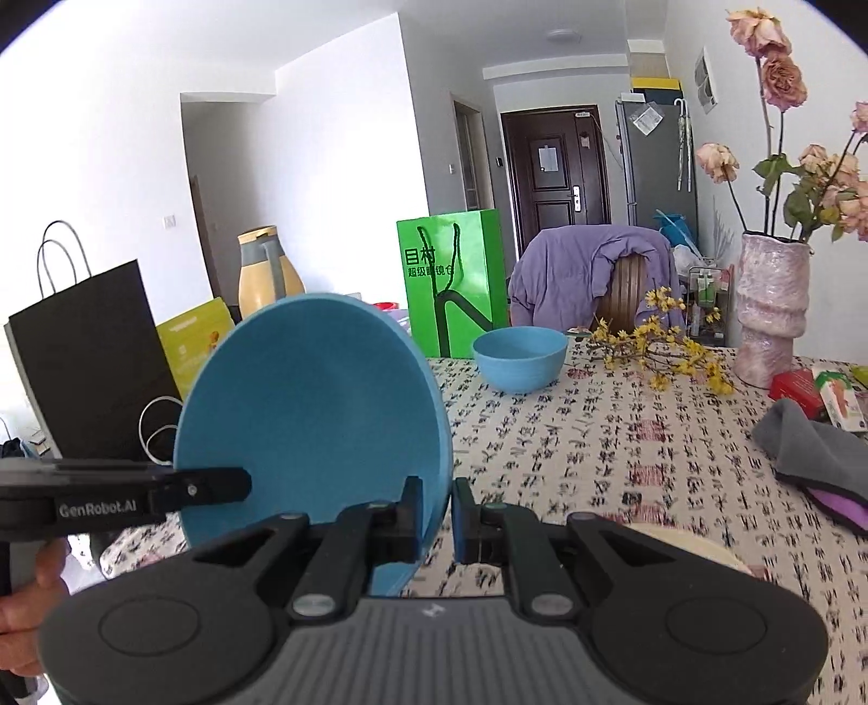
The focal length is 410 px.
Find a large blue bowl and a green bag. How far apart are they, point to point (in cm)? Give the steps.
Large blue bowl: pixel (318, 397), depth: about 18.6 cm
Green bag: pixel (450, 255), depth: about 67.6 cm
Difference in the image plane: about 25.3 cm
Depth difference = 67.6 - 18.6 = 49.0 cm
Distance = sqrt(difference in the image plane^2 + depth difference^2) = sqrt(25.3^2 + 49.0^2) = 55.1 cm
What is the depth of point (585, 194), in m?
4.082
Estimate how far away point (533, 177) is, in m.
4.252
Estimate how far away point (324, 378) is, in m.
0.181
